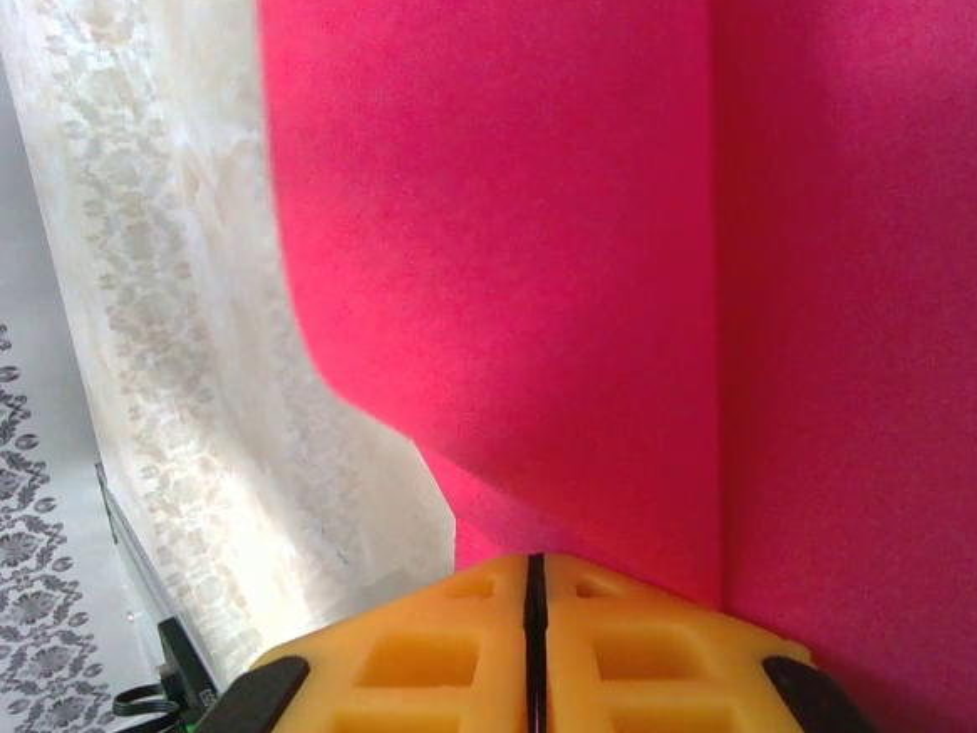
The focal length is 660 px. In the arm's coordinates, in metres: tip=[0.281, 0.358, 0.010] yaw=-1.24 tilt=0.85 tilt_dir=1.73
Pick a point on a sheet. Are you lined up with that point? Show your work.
Sheet: at (505, 230)
Going straight down, the gripper lands at: (554, 578)
Gap right in the picture ≈ -0.008 m
Gap up in the picture ≈ 0.049 m
Picture right, in the arm's axes = (cos(yaw), sin(yaw)) = (cos(-1.24), sin(-1.24)) = (0.325, -0.946)
Picture up, in the arm's axes = (-sin(yaw), cos(yaw)) = (0.946, 0.325)
Move = gap right · picture right + gap up · picture up = -0.008 · (0.325, -0.946) + 0.049 · (0.946, 0.325) = (0.044, 0.023) m
New position = tip + move = (0.281, 0.358) + (0.044, 0.023) = (0.325, 0.381) m
Length of the move = √(0.044² + 0.023²) = 0.050 m
Lined up (within 0.02 m)? 0.050 ≥ 0.02, so no
